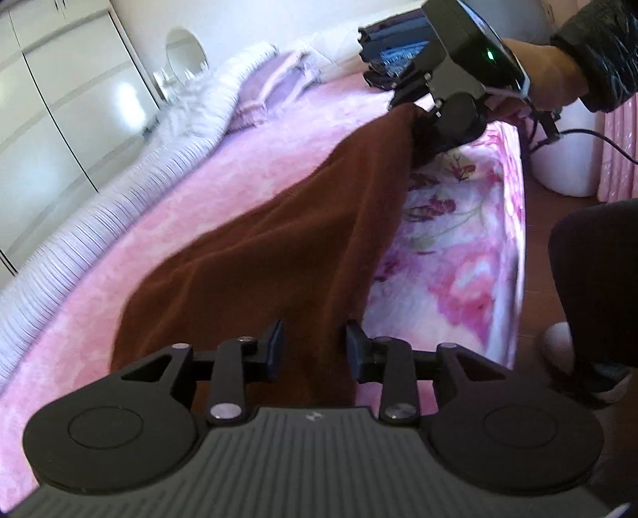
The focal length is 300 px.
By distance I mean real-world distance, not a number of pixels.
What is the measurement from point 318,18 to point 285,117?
77.4 centimetres

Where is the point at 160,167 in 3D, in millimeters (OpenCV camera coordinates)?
(-447, -263, 772)

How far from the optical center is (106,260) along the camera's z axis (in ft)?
2.001

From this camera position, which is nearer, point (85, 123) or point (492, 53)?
point (492, 53)

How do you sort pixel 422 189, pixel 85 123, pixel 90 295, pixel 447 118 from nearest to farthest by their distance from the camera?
1. pixel 447 118
2. pixel 422 189
3. pixel 90 295
4. pixel 85 123

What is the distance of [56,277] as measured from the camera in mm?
559

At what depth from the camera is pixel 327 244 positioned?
0.198 metres

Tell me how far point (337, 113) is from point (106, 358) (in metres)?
0.704

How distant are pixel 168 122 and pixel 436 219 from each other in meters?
1.229

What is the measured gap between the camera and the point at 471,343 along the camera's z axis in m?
0.153

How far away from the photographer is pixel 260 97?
91.3 cm

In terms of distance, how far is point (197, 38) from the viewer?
1.422m

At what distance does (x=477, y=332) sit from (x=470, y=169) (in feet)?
0.581

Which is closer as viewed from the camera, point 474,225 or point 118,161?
point 474,225

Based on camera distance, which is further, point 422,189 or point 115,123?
point 115,123

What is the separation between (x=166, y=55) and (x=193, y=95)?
1112 millimetres

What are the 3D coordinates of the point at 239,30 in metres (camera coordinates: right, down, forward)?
(-0.416, -1.298, 1.308)

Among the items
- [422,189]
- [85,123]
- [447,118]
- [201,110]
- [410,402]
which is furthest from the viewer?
[85,123]

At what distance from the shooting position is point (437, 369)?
0.285 ft

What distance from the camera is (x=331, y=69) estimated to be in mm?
1078

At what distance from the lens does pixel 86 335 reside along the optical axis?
0.366 metres

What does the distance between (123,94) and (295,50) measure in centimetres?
146.2

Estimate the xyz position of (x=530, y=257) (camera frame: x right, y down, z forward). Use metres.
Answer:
(0.693, 0.003, 0.765)
